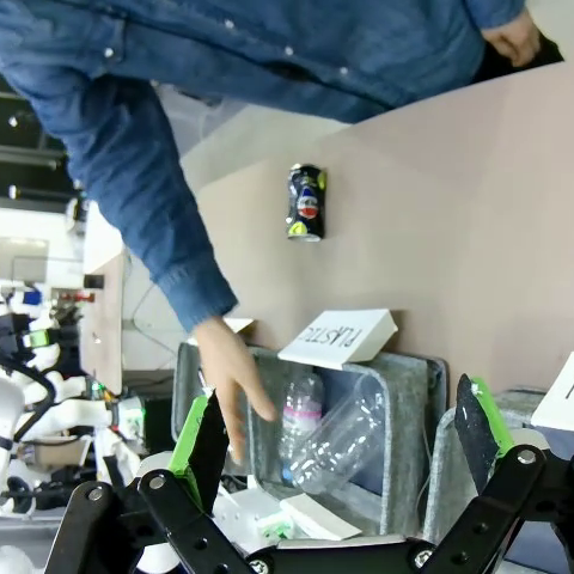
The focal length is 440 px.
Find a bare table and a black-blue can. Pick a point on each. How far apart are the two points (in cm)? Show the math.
Bare table: pixel (513, 179), depth ≈ 41.8 cm
Black-blue can: pixel (306, 202), depth ≈ 63.4 cm
Gap in the image plane ≈ 22.4 cm
Depth gap = 63.4 − 41.8 = 21.6 cm
Straight-line distance = √(gap in the image plane² + depth gap²) = √(22.4² + 21.6²) = 31.1 cm
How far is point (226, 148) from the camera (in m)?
3.012
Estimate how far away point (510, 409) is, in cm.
37.1
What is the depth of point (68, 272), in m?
4.917
